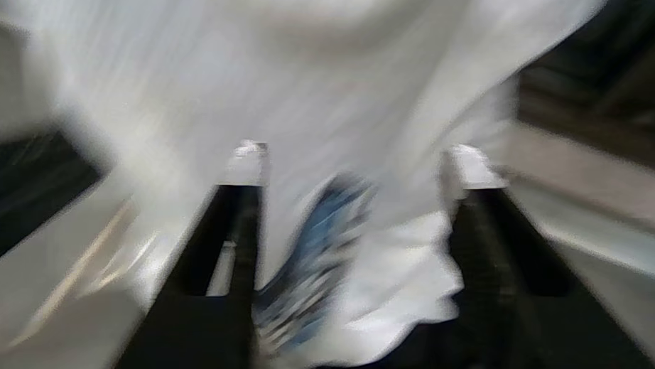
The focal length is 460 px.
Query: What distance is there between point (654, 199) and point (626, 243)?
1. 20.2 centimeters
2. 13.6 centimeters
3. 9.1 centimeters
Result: 2. 13.6 centimeters
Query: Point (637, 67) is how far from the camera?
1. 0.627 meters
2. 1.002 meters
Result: 1. 0.627 meters
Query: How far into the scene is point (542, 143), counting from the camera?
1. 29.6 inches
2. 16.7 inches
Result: 1. 29.6 inches
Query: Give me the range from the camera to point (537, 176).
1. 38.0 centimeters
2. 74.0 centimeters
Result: 2. 74.0 centimeters
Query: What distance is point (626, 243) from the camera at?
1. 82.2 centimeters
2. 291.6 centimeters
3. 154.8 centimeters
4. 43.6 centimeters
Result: 1. 82.2 centimeters
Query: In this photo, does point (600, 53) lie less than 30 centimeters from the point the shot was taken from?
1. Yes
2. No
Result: 2. No
